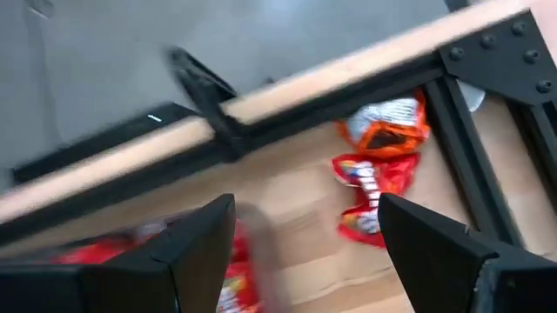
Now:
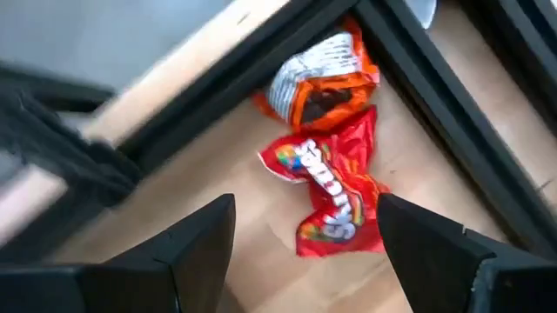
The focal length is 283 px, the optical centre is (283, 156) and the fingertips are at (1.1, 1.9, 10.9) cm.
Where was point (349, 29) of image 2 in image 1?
[417, 97]
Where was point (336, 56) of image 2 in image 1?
[403, 112]
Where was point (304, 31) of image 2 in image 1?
[387, 90]
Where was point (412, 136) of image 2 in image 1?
[442, 183]
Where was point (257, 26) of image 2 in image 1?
[360, 76]
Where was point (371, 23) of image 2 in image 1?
[433, 97]
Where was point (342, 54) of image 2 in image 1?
[407, 112]
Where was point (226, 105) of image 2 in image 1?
[316, 122]
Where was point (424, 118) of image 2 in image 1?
[454, 174]
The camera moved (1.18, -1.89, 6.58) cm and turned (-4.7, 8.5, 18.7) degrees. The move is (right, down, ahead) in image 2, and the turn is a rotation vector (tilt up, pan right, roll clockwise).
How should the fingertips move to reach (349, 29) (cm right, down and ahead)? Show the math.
Match in image 1: (417, 97)
Lens distortion: small
With the camera's turn undone = (417, 97) rotated by (4.7, -8.5, -18.7) degrees = (344, 44)
Disparity in y = 44 - 29 = 15 px
Pixels from centre = 44 - 156 = -112 px
Depth = (focal length * move down - pixels from centre * move ahead) / disparity = (283 * (-1.89) - (-112) * 6.58) / 15 = (-534.87 - (-736.96)) / 15 = 202.09 / 15 = 13.5 cm
Right of the camera = (x - centre x) * depth / focal length = (349 - 283) * 13.5 / 283 = 3.1 cm
Down from the camera = (y - centre y) * depth / focal length = (29 - 156) * 13.5 / 283 = -6.1 cm
Offset = (right, down, depth) - fingertips = (3.1, -6.1, 13.5) - (1.1, 1.9, 10.9) = (2.0, -8.0, 2.6) cm
Would closing now pinch that exact spot? no
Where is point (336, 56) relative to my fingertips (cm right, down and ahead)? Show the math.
Match in image 1: (403, 112)
Lens distortion: small
With the camera's turn undone = (403, 112) rotated by (4.7, -8.5, -18.7) degrees = (335, 62)
Disparity in y = 62 - 56 = 6 px, too small to triangulate
Depth ≈ 12.9 cm
Right of the camera = (x - centre x) * depth / focal length = (336 - 283) * 12.9 / 283 = 2.4 cm
Down from the camera = (y - centre y) * depth / focal length = (56 - 156) * 12.9 / 283 = -4.6 cm
Offset = (right, down, depth) - fingertips = (2.4, -4.6, 12.9) - (1.1, 1.9, 10.9) = (1.3, -6.5, 2.0) cm
Would closing now pinch that exact spot? no
